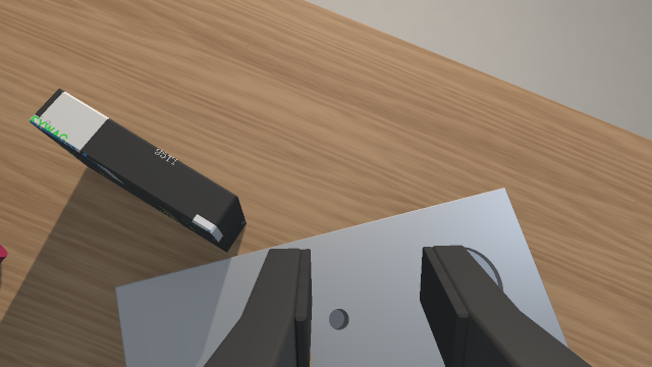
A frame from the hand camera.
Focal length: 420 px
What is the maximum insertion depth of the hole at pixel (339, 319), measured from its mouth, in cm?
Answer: 1.4 cm.
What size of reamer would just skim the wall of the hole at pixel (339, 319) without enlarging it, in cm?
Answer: 0.9 cm.
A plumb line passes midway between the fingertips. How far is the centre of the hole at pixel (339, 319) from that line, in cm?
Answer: 1.3 cm.
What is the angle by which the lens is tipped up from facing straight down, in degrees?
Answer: 18°.
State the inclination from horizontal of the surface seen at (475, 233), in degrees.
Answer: 0°.
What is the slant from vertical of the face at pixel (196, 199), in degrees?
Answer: 90°.
